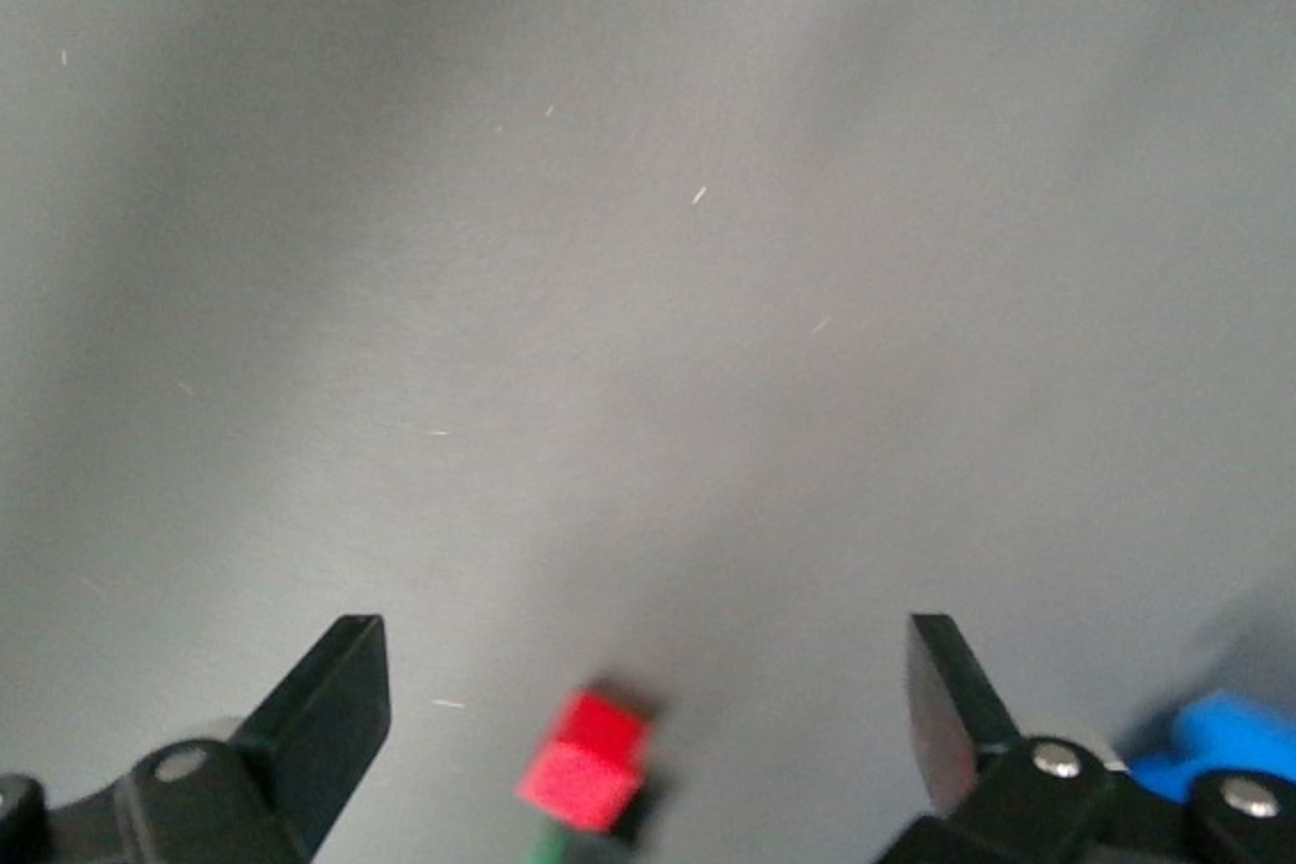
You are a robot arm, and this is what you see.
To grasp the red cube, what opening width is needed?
roughly 0.044 m
